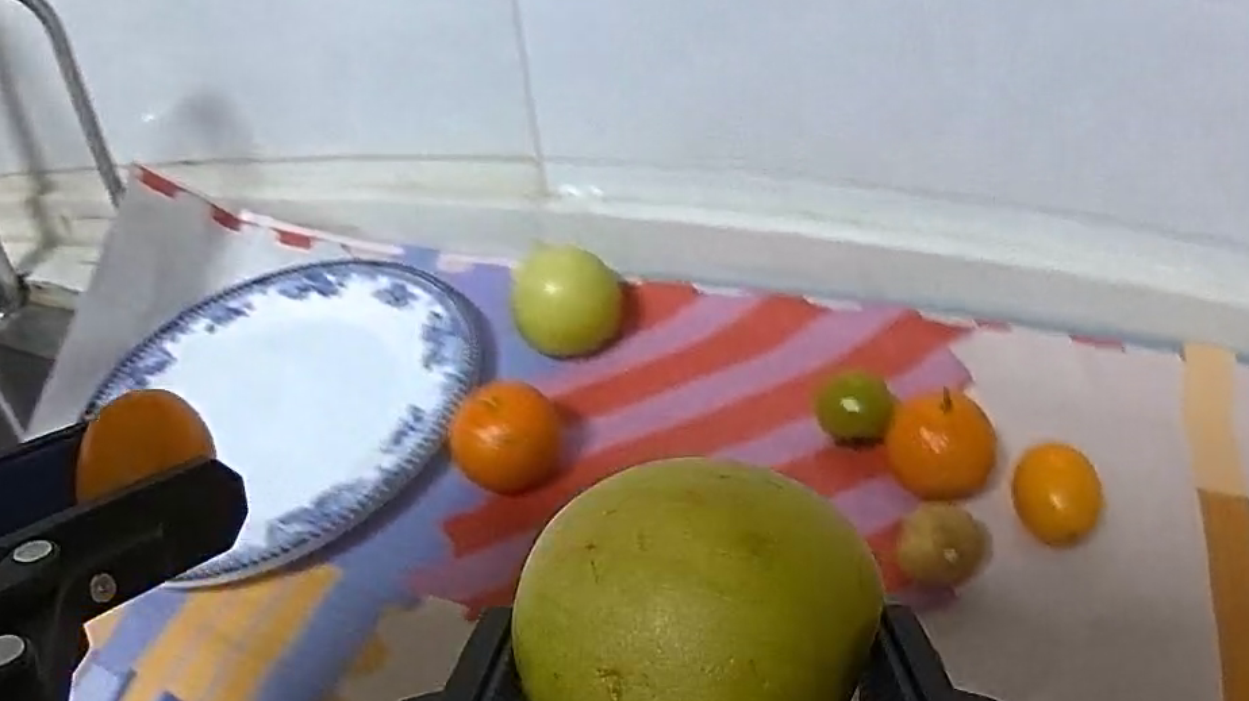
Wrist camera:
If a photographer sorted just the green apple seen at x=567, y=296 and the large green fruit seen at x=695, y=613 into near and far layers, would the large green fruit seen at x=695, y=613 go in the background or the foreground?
the foreground

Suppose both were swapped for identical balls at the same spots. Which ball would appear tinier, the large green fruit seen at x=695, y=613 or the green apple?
the green apple

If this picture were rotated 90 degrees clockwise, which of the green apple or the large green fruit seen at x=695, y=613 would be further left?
the large green fruit

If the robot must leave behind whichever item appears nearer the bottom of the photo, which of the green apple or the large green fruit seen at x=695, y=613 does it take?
the green apple

